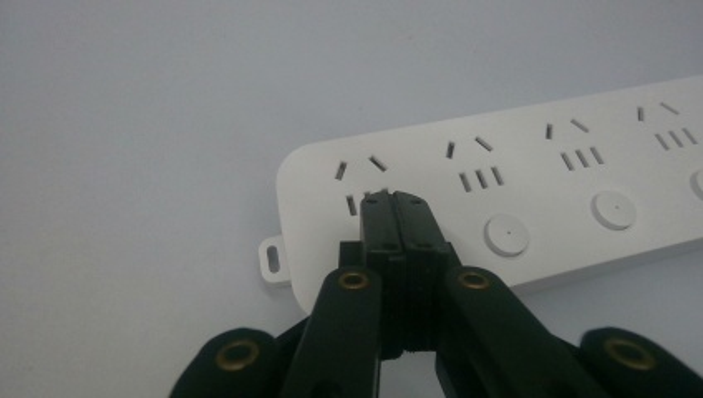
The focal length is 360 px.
The white rectangular plastic power strip gets reached by a sideways scan starting at the image centre if the scan goes which way, left or right? right
If you read the photo like a line of Hebrew text, does the white rectangular plastic power strip come before or after the middle? before
